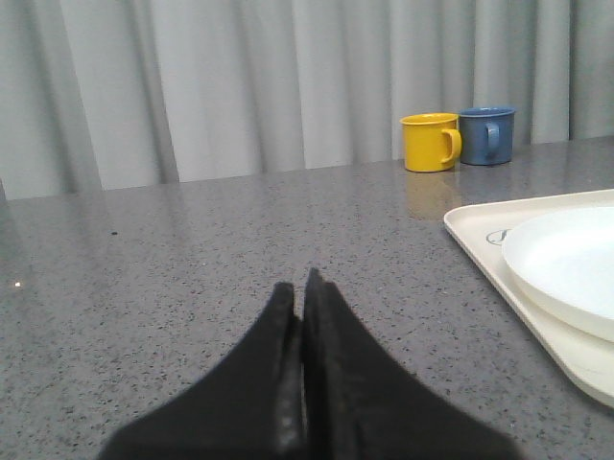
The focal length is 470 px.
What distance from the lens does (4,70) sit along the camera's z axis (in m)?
0.66

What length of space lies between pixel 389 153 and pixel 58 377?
21.73 inches

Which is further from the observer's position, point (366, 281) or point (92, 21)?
point (92, 21)

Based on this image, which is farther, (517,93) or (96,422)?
(517,93)

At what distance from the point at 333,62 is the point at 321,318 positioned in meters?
0.63

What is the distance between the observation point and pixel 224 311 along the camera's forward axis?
13.17 inches

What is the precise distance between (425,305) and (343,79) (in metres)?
0.45

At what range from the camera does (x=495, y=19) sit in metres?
0.66

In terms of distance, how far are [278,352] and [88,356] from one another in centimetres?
26.8

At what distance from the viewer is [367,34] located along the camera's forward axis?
674 millimetres

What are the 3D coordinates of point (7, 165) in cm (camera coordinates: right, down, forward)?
(-44.8, -6.5, 70.7)

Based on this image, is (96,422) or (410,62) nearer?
(96,422)

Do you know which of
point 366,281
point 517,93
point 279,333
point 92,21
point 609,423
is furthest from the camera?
point 517,93

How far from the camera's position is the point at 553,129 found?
706 mm

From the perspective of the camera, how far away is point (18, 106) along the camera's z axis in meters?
0.68

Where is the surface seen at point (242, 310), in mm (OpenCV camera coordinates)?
(-46, 72, 332)

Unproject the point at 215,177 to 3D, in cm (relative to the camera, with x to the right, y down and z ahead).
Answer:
(-14.2, -4.8, 72.5)

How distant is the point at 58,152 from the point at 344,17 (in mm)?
472

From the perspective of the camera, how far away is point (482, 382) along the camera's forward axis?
0.24 meters

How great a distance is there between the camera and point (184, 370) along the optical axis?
0.28 m

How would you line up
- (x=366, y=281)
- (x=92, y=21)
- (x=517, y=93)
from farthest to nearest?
(x=517, y=93) > (x=92, y=21) > (x=366, y=281)

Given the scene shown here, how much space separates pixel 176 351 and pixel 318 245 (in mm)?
171

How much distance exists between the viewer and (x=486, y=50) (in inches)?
26.38
